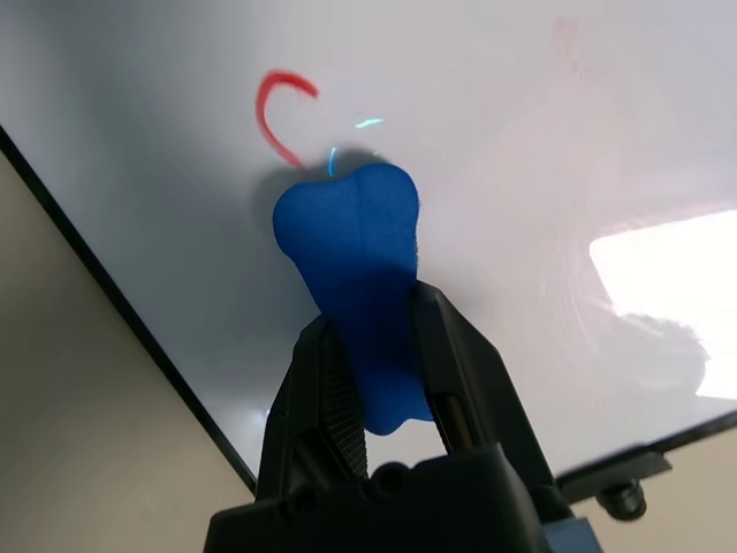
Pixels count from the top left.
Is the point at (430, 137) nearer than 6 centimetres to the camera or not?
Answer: No.
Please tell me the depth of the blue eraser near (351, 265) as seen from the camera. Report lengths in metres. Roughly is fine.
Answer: 0.12
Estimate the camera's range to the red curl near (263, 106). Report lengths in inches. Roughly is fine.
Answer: 5
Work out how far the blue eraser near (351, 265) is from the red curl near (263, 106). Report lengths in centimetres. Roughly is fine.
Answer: 5
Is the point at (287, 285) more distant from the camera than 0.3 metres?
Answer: No.
